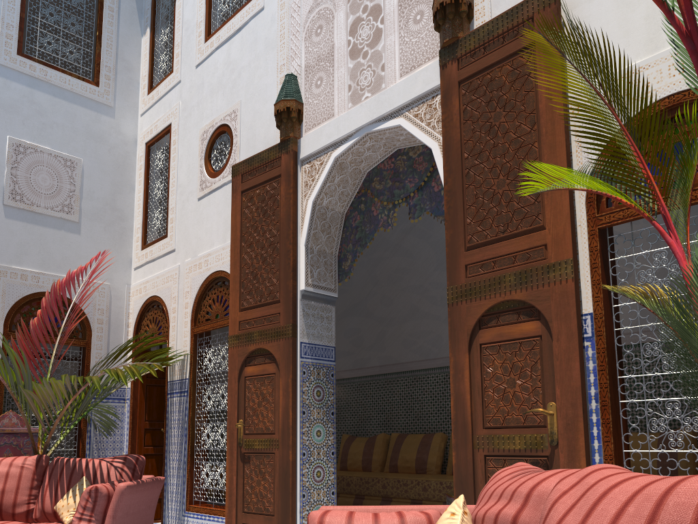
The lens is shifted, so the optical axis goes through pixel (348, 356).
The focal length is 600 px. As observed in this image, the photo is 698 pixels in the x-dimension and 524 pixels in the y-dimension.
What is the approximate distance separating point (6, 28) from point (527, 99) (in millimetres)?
4340

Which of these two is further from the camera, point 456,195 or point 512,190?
point 456,195

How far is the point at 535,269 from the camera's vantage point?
2312 millimetres

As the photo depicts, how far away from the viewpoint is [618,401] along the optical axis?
218 cm

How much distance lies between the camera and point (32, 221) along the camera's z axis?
4643 millimetres

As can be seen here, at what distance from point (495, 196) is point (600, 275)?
0.56 meters

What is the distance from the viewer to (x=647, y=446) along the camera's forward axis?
13.0 ft

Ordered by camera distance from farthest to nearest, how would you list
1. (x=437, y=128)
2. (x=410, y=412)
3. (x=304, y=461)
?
(x=410, y=412) → (x=304, y=461) → (x=437, y=128)

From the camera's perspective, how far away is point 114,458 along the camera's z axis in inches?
132

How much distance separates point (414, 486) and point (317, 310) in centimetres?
194

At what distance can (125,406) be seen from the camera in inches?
197

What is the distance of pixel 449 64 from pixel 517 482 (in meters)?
2.15

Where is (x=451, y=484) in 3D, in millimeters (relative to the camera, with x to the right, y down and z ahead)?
(778, 972, 4527)

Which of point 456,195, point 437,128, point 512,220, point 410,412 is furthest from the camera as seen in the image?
point 410,412

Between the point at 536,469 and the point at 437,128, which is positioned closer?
the point at 536,469

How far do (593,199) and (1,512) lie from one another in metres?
3.27

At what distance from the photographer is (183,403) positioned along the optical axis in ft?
14.1

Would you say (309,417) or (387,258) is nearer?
(309,417)

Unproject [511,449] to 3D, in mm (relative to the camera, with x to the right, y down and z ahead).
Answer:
(634, 362, 2329)

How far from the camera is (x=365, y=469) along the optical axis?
576 cm

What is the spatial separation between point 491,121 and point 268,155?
1.60 meters

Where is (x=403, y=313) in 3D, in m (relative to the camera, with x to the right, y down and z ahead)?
(0.54, -0.43, 5.95)

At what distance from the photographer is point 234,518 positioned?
11.6 feet
